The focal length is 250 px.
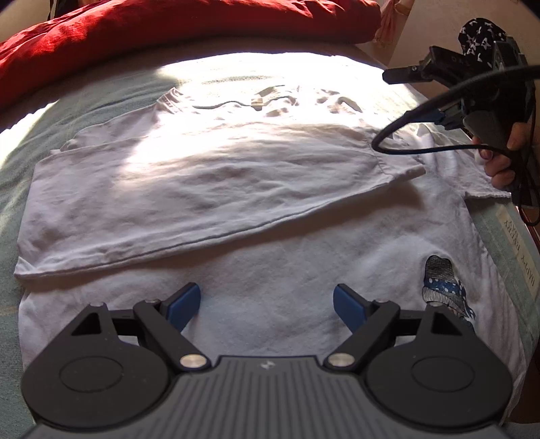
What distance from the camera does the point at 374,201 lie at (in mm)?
216

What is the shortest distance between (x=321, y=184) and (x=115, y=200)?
0.173 meters

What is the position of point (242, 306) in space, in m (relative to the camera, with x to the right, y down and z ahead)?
(-0.015, 0.049, 0.151)

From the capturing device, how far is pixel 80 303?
12.9 cm

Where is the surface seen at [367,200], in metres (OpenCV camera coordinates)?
(0.090, -0.025, 0.215)

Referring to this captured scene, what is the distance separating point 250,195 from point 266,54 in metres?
0.376

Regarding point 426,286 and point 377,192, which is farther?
point 377,192

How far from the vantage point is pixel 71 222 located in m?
0.157

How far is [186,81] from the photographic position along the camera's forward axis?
0.306 metres

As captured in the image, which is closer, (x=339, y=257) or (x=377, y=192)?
(x=339, y=257)

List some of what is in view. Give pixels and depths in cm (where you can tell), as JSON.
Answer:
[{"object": "white shirt", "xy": [304, 270], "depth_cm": 17.0}, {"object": "loose cable", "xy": [406, 119]}]

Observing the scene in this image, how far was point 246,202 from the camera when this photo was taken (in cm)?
19.3

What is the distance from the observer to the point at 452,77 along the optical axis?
0.159 m

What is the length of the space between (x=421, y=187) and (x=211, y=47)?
1.494 feet

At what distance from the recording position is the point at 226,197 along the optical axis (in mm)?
193

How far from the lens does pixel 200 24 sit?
1.244ft

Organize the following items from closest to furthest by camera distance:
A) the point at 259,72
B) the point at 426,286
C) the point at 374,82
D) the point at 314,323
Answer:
1. the point at 314,323
2. the point at 426,286
3. the point at 259,72
4. the point at 374,82

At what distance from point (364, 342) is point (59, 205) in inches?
9.28
